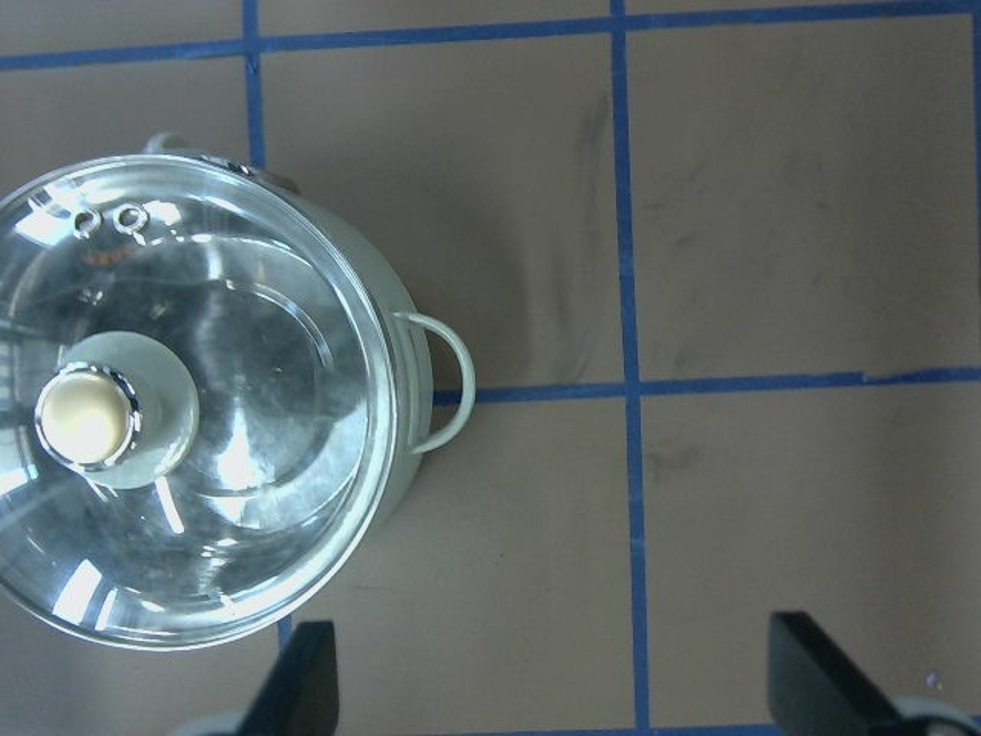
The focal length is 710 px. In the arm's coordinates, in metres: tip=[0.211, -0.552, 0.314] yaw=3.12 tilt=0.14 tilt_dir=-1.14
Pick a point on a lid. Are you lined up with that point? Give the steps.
Lid: at (161, 471)
Going straight down, the gripper lands at: (544, 471)
Gap right in the image ≈ -0.175 m
Gap up in the image ≈ 0.020 m
Image right, in the arm's axes = (cos(yaw), sin(yaw)) = (cos(3.12), sin(3.12)) = (-1.000, 0.022)
Image up, in the arm's axes = (-sin(yaw), cos(yaw)) = (-0.022, -1.000)
Move = gap right * image right + gap up * image up = -0.175 * (-1.000, 0.022) + 0.020 * (-0.022, -1.000) = (0.175, -0.024) m
New position = tip + move = (0.211, -0.552) + (0.175, -0.024) = (0.386, -0.576) m
Length of the move = sqrt(0.175^2 + (-0.024)^2) = 0.177 m
Lined up (within 0.02 m)? 0.177 >= 0.02, so no
